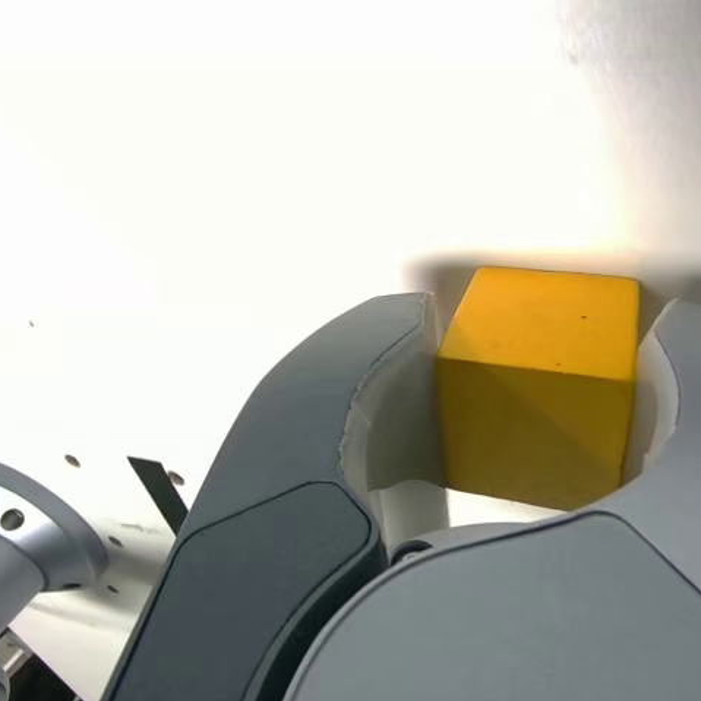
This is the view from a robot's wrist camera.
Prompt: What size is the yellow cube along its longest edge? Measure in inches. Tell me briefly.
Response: Looks like 2.1 in.

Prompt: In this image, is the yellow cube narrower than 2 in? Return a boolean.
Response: True

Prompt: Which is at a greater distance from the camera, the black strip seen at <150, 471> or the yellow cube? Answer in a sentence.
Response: I'd go with the black strip.

